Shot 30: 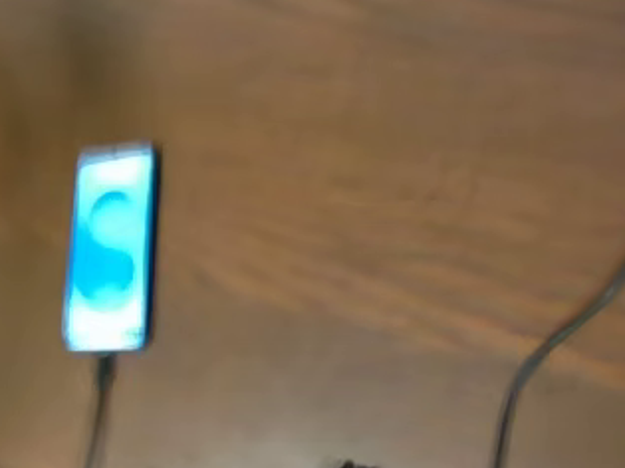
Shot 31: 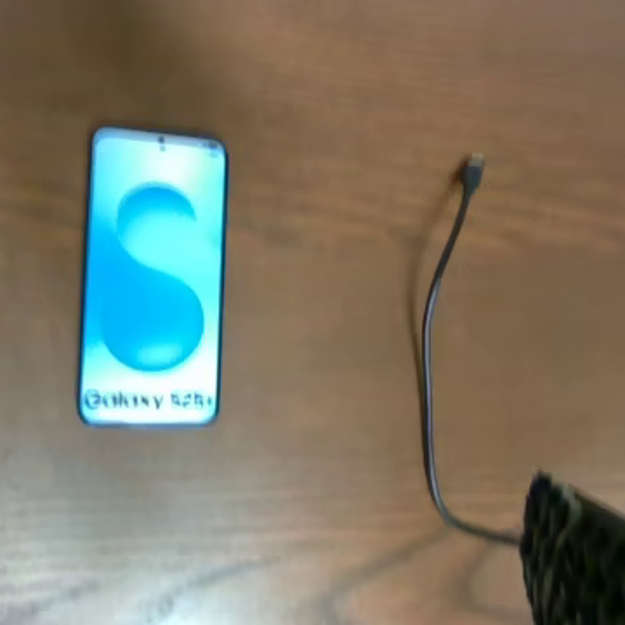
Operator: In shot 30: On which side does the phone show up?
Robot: left
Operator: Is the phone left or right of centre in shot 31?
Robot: left
